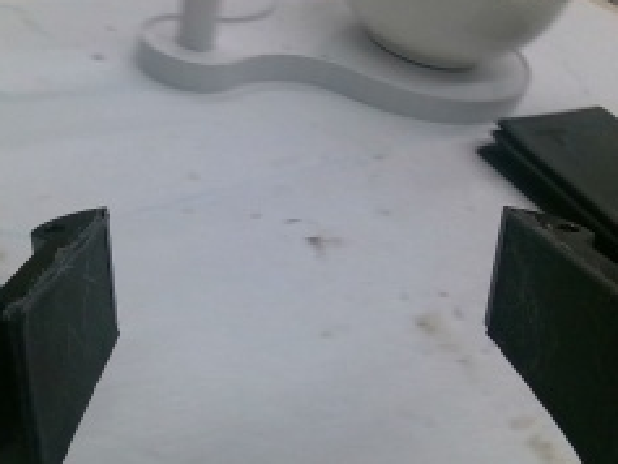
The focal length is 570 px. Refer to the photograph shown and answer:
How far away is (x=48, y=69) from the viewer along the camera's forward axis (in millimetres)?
263

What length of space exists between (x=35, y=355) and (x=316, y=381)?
0.382 ft

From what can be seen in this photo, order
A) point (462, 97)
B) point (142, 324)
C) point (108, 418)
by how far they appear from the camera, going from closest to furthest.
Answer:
1. point (108, 418)
2. point (142, 324)
3. point (462, 97)

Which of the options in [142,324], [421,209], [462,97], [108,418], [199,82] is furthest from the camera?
[462,97]

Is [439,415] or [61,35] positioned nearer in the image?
[439,415]

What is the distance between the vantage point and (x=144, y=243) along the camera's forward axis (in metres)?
0.20

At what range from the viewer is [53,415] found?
75 mm

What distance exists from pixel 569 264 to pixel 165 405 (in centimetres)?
11.3

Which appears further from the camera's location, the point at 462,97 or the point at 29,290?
the point at 462,97

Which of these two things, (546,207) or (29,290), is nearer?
(29,290)

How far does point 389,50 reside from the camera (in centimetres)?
33.8

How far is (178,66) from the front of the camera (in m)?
0.27

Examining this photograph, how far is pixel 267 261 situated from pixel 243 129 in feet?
0.28

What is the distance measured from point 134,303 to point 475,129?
226 millimetres

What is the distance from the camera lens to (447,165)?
0.29 m

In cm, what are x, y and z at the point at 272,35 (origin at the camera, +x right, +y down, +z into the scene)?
(-2.1, -11.0, 31.8)

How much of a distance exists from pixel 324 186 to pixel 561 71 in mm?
265

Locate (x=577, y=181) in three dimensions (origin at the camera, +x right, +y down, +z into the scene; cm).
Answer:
(12.4, -2.4, 27.8)

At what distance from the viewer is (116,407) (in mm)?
151

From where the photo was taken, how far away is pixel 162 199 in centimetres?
21.7

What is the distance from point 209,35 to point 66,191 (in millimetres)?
121

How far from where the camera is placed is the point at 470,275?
233 millimetres

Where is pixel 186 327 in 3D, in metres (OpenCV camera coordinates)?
(-0.039, 0.030, 0.177)
